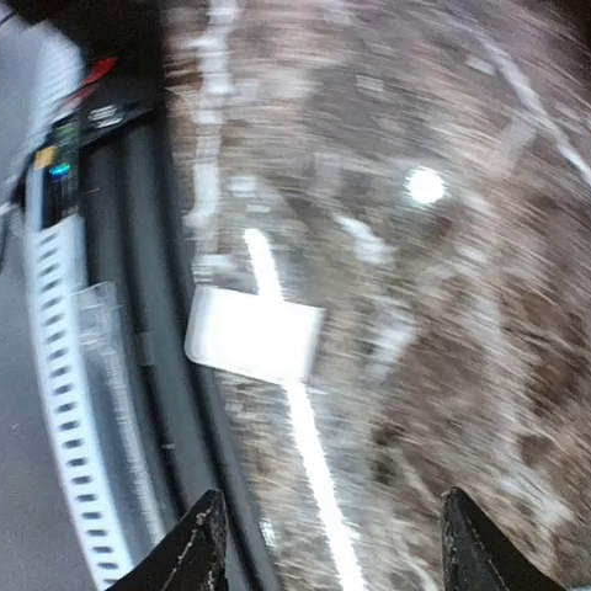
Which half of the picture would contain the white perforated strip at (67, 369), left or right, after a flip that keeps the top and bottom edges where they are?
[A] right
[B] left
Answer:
A
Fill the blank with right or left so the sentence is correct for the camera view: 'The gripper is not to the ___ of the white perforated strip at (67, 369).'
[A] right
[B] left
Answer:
B
